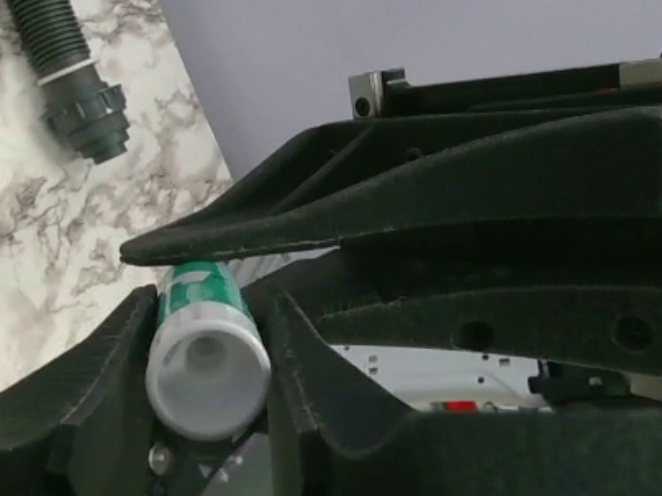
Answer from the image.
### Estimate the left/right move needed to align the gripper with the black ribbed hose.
Left by 12.0 centimeters

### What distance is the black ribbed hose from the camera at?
51.9 centimeters

